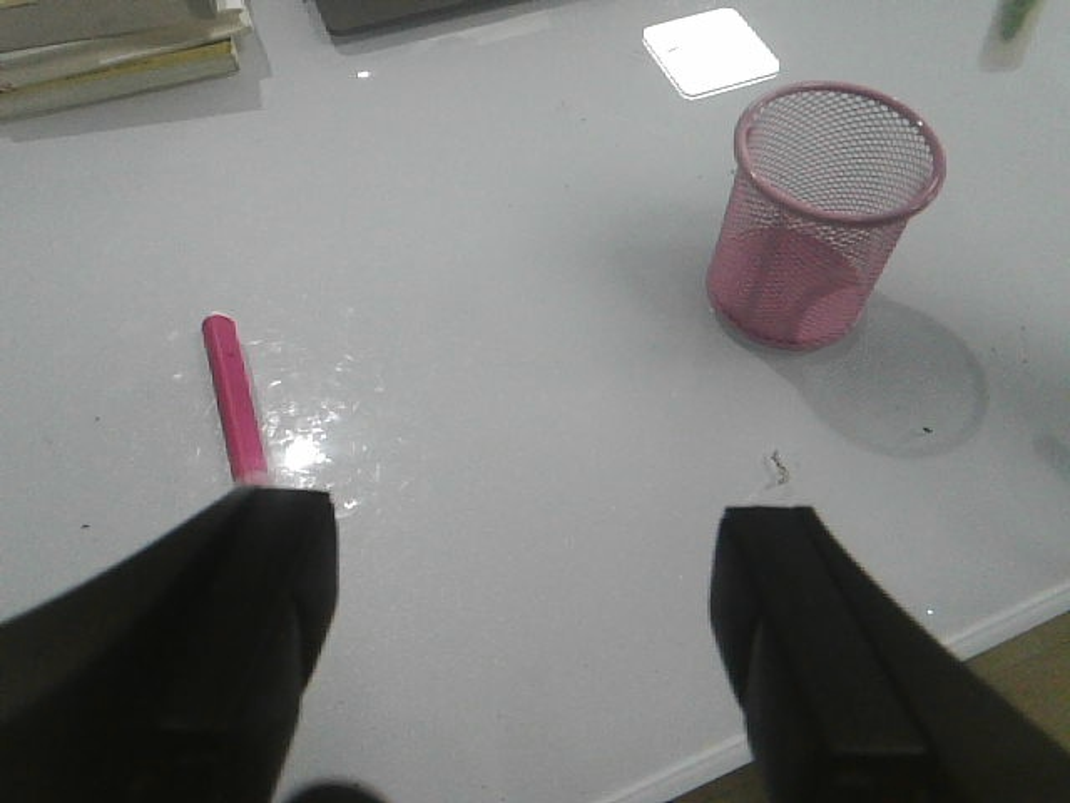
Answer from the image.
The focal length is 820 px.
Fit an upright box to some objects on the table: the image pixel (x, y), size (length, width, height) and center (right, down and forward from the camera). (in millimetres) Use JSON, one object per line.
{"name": "pink mesh pen holder", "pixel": [830, 178], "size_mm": [84, 84, 101], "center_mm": [131, -84, 394]}

